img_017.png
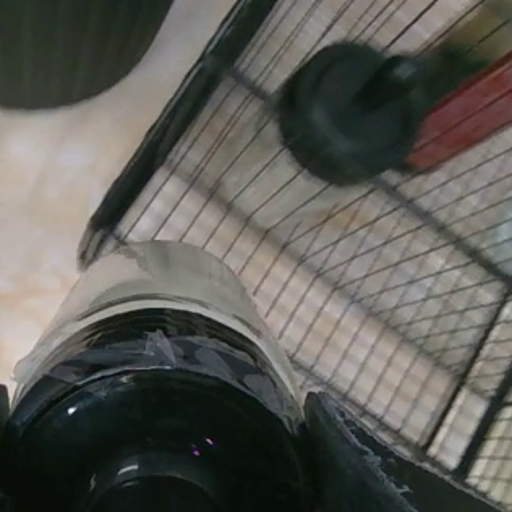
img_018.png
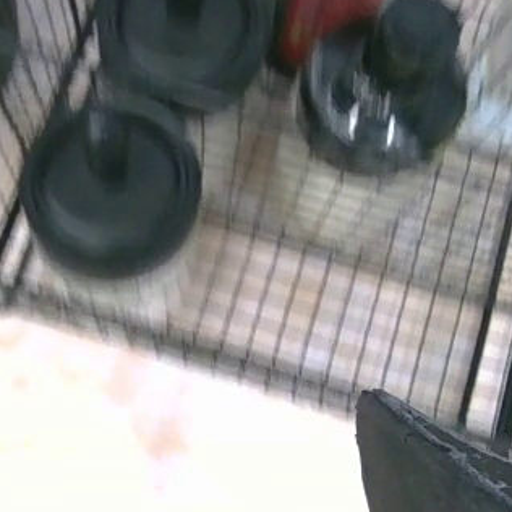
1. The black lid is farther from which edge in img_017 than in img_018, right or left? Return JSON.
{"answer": "left"}
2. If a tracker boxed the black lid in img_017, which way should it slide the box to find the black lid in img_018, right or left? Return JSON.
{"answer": "left"}
